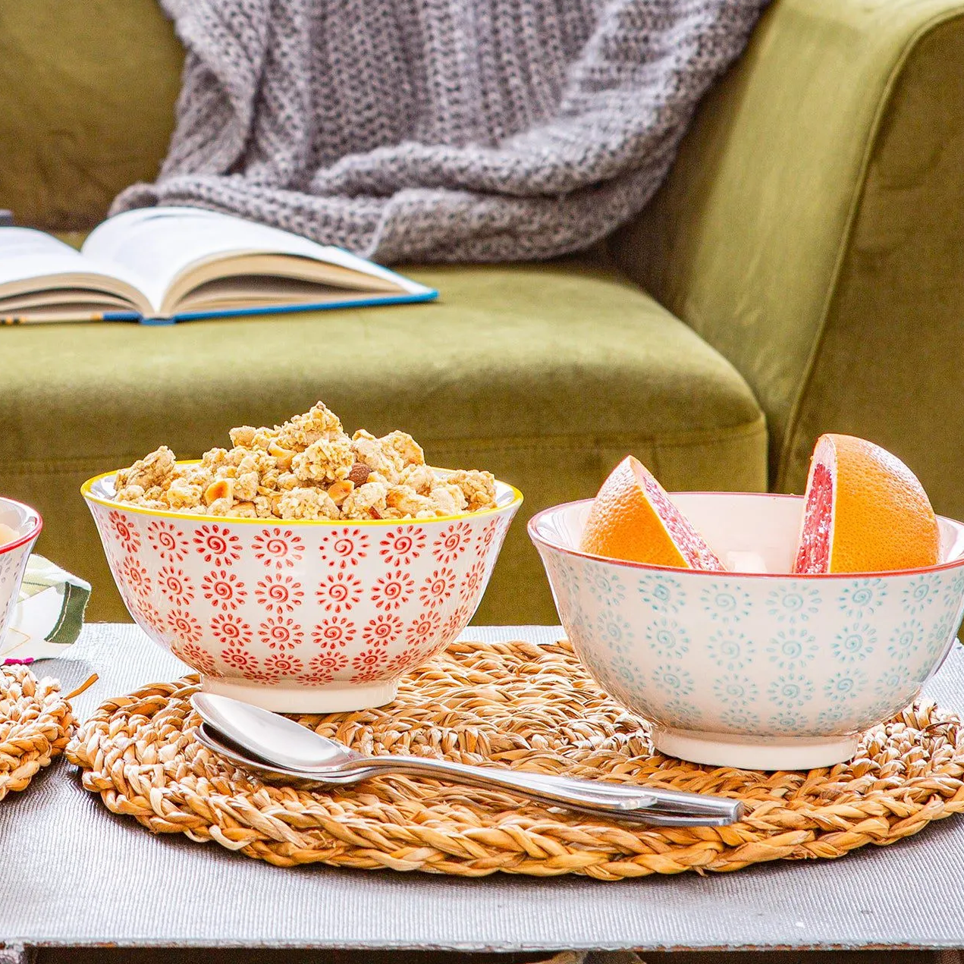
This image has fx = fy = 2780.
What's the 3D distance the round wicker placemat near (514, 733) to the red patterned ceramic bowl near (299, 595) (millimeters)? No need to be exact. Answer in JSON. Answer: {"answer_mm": 102}
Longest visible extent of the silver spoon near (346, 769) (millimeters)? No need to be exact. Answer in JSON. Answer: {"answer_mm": 191}
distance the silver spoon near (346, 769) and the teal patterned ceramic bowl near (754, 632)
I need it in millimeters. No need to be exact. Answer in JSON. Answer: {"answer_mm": 150}
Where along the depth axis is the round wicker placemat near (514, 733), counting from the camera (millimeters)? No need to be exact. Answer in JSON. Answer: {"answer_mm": 1038}
